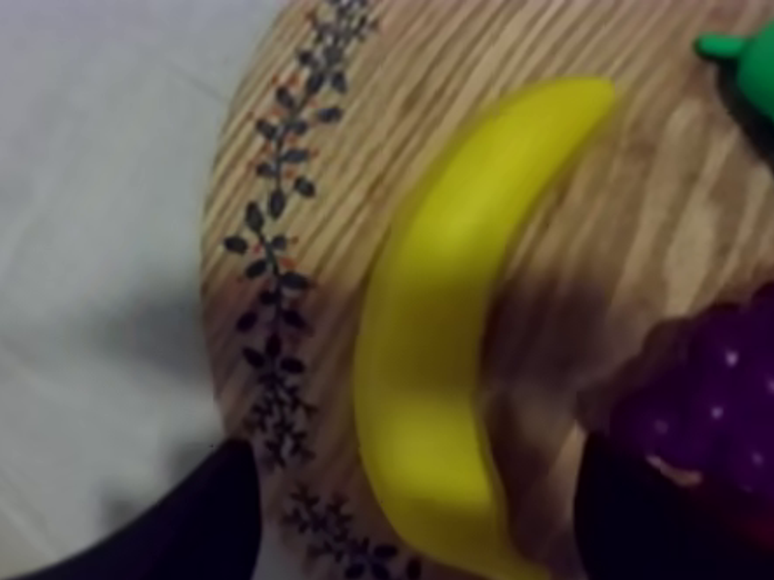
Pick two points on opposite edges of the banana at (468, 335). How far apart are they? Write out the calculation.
True size: about 13.3 cm
Edge pixels: (439, 561), (500, 99)
Size in pixels = sqrt((500 - 439)^2 + (561 - 99)^2) = 466 px
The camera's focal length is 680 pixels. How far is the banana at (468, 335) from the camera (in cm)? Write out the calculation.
Depth = focal length * true size / size in pixels = 680 * 13.3 / 466 = 19.4 cm
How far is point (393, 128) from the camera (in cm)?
19.9
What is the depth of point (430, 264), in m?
0.174
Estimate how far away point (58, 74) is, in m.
0.215
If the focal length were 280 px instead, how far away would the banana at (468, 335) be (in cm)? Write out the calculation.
Depth = focal length * true size / size in pixels = 280 * 13.3 / 466 = 8.0 cm
